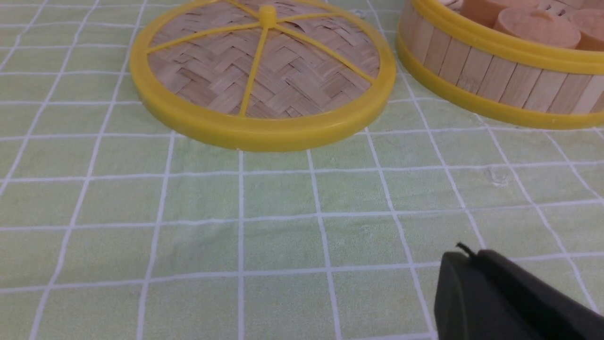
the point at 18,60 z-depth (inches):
13.8
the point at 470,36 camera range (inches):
12.7
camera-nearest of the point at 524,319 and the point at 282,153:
point at 524,319
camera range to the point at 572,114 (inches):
13.3
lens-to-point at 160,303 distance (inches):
8.6
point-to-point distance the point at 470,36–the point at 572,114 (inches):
4.1
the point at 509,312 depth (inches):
3.5
